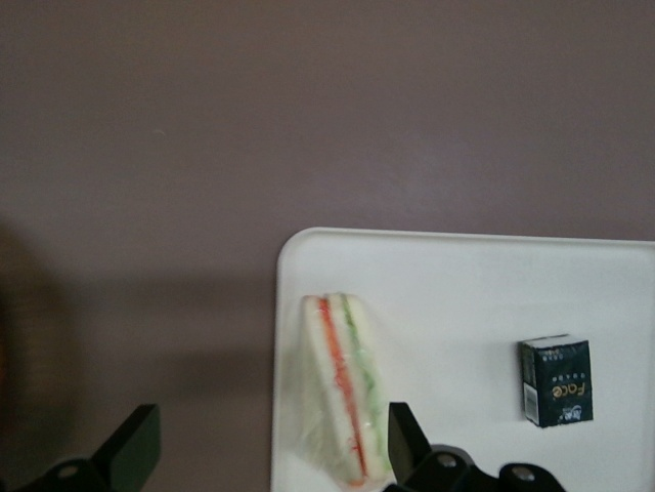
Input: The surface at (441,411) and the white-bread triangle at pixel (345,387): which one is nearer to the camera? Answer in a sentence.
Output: Between the surface at (441,411) and the white-bread triangle at pixel (345,387), the one that comes first in depth is the white-bread triangle at pixel (345,387).
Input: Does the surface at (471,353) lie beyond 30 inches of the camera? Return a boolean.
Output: false
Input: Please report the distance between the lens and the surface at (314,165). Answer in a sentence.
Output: From where the picture was taken, the surface at (314,165) is about 13.7 inches away.
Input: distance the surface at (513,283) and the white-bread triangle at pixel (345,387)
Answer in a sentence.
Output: A straight line from the surface at (513,283) to the white-bread triangle at pixel (345,387) would be 7.4 inches long.
